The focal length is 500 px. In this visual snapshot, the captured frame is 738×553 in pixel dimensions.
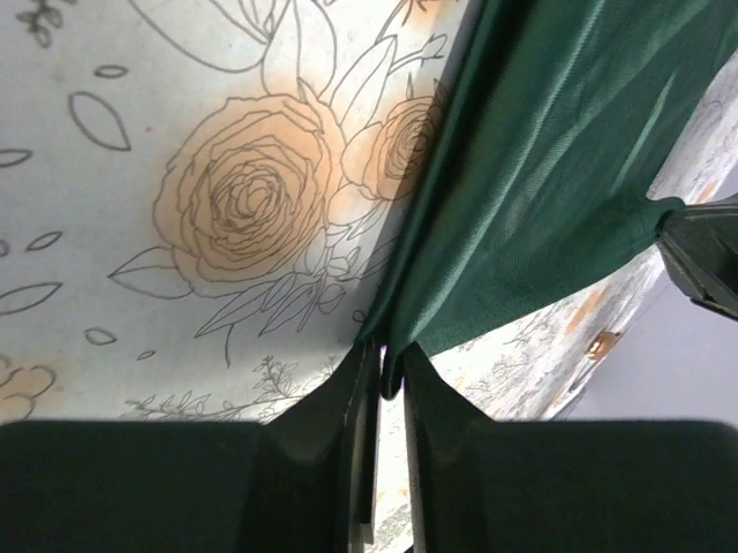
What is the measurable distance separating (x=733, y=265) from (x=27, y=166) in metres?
0.331

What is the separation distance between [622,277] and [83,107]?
1.562ft

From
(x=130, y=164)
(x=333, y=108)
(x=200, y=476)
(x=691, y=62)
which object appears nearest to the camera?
(x=200, y=476)

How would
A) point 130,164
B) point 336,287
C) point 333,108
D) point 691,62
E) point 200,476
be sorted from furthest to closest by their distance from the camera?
point 691,62
point 336,287
point 333,108
point 130,164
point 200,476

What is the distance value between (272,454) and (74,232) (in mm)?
49

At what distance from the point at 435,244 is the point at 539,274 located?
0.323ft

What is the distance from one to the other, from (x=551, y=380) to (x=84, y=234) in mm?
484

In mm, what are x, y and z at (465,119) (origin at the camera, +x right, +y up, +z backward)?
(24, 39, -123)

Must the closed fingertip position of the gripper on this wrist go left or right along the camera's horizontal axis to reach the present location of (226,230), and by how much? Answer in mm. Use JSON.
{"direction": "left", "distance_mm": 32}

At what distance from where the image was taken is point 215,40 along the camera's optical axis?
72 mm

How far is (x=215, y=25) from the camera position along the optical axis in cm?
7.1

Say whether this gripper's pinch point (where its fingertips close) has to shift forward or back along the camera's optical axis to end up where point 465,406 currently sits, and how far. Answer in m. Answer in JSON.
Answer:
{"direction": "back", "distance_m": 0.056}

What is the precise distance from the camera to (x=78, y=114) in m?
0.065

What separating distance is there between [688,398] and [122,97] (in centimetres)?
88.8

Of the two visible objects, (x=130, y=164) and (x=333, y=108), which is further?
(x=333, y=108)

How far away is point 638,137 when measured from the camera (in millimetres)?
219

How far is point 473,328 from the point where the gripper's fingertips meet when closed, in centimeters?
5.6

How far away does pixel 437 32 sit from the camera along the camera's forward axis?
102 mm

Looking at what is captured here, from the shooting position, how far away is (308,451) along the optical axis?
6.8 centimetres

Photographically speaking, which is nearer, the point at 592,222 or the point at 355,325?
the point at 355,325

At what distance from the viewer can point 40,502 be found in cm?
3.2

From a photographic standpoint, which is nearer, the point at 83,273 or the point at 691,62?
the point at 83,273

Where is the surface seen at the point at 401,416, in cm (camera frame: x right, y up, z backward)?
(1.5, -6.2, -21.9)

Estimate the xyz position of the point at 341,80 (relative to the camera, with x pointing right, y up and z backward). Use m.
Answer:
(-0.005, 0.036, -0.092)

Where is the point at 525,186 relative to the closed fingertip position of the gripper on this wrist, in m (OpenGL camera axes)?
(0.047, 0.051, -0.017)

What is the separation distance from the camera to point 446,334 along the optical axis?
0.591 feet

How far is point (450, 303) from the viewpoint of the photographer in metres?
0.173
